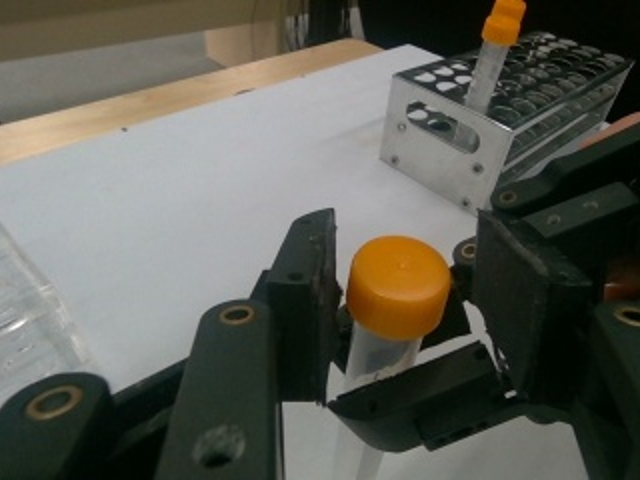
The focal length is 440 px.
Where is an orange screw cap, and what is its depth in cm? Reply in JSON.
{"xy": [399, 289], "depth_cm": 9.1}
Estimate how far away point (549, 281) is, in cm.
7.0
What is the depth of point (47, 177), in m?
0.302
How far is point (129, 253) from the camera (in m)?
0.260
